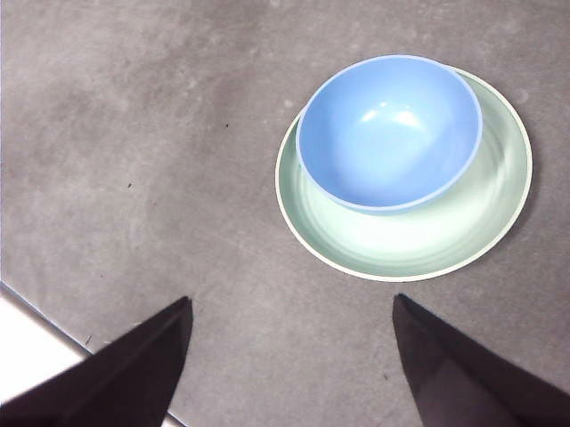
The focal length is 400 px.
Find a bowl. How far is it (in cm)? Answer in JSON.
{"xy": [388, 133], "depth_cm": 36.4}
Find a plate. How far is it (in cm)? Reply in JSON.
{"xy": [427, 235], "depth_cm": 31.8}
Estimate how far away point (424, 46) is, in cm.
39.5
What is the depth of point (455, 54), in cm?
38.2
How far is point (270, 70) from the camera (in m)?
0.433
